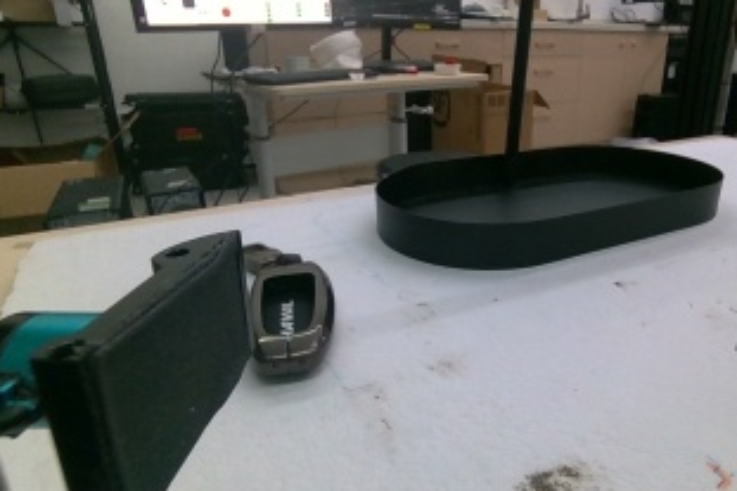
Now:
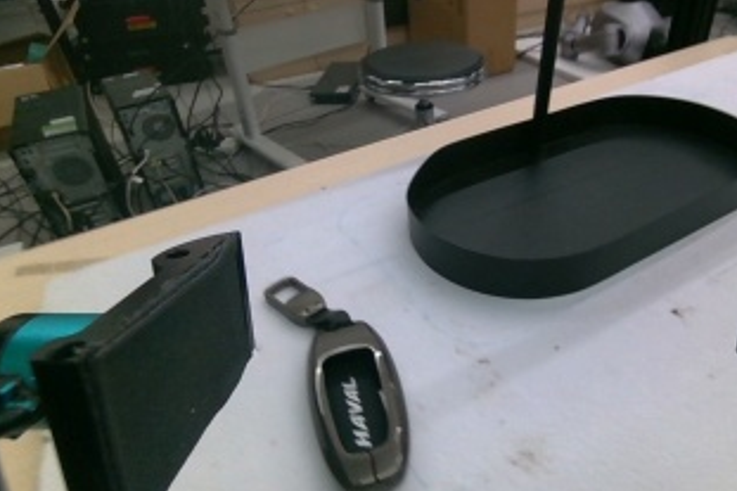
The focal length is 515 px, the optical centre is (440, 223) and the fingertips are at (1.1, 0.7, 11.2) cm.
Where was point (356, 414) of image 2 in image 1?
[286, 321]
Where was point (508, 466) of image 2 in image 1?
[425, 370]
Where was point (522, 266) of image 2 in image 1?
[474, 230]
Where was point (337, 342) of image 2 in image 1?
[283, 270]
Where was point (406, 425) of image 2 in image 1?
[330, 329]
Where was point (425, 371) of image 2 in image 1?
[364, 307]
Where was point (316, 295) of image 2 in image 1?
[276, 251]
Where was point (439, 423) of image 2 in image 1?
[366, 340]
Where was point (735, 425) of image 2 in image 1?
[660, 356]
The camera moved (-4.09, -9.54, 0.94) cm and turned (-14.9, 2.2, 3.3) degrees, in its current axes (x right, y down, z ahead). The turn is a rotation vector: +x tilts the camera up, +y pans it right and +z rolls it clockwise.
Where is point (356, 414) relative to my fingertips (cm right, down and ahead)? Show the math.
In image 1: (286, 321)
Lens distortion: small
With the camera's turn undone = (286, 321) rotated by (14.9, -2.2, -3.3) degrees = (269, 195)
Parallax in y = 195 - 414 = -219 px
Pixels from centre = 195 - 223 = -28 px
Depth = (focal length × move down - pixels from centre × move ahead) / parallax = (515 × (-9.54) - (-28) × 0.94) / (-219) = (-4913.1 - (-26.32)) / (-219) = -4886.78 / (-219) = 22.3 cm
Right of the camera = (x - centre x) × depth / focal length = (356 - 440) × 22.3 / 515 = -3.6 cm
Down from the camera = (y - centre y) × depth / focal length = (414 - 223) × 22.3 / 515 = 8.3 cm
Offset = (right, down, depth) - fingertips = (-3.6, 8.3, 22.3) - (1.1, 0.7, 11.2) = (-4.7, 7.6, 11.1) cm
Between the fingers? no
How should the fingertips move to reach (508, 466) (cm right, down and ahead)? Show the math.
In image 1: (425, 370)
Lens distortion: small
With the camera's turn undone = (425, 370) rotated by (14.9, -2.2, -3.3) degrees = (410, 234)
Parallax in y = 234 - 466 = -232 px
Pixels from centre = 234 - 223 = 11 px
Depth = (focal length × move down - pixels from centre × move ahead) / parallax = (515 × (-9.54) - 11 × 0.94) / (-232) = (-4913.1 - 10.34) / (-232) = -4923.44 / (-232) = 21.2 cm
Right of the camera = (x - centre x) × depth / focal length = (508 - 440) × 21.2 / 515 = 2.8 cm
Down from the camera = (y - centre y) × depth / focal length = (466 - 223) × 21.2 / 515 = 10.0 cm
Offset = (right, down, depth) - fingertips = (2.8, 10.0, 21.2) - (1.1, 0.7, 11.2) = (1.7, 9.3, 10.0) cm
Between the fingers? no
